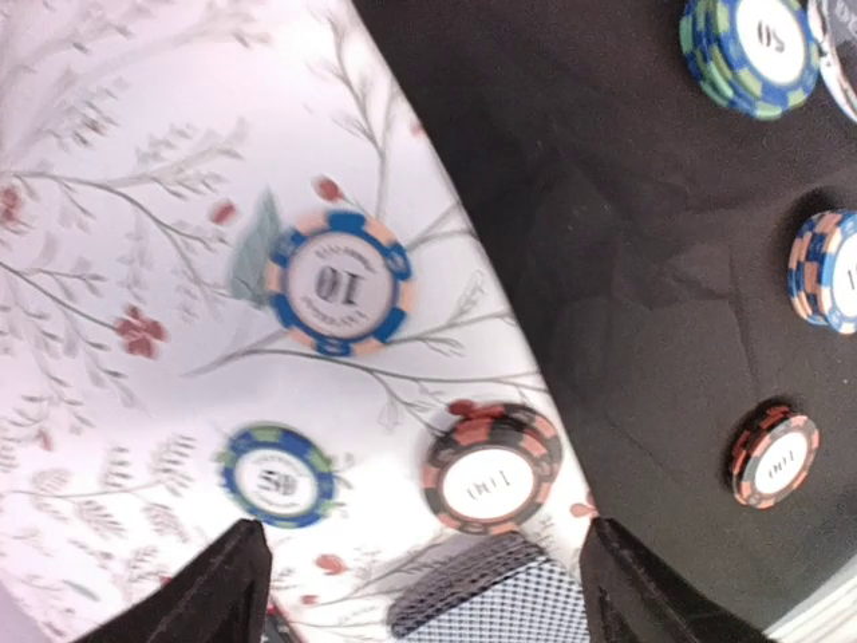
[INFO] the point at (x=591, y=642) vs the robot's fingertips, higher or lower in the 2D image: Lower
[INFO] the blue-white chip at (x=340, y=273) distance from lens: 11.9 cm
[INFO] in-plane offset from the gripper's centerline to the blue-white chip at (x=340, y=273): Left 2.3 cm, then up 4.6 cm
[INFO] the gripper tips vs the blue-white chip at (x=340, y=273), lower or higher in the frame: Lower
